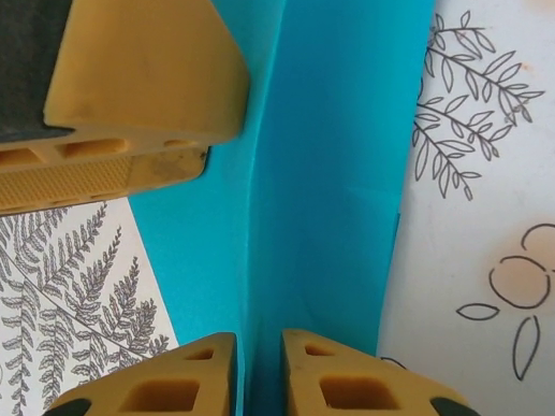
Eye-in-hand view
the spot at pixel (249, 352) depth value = 3.7 inches
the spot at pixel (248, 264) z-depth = 4.0 inches
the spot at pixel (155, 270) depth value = 4.8 inches
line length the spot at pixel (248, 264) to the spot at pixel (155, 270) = 1.4 inches
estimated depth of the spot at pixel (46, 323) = 5.9 inches
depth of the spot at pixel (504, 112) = 3.3 inches
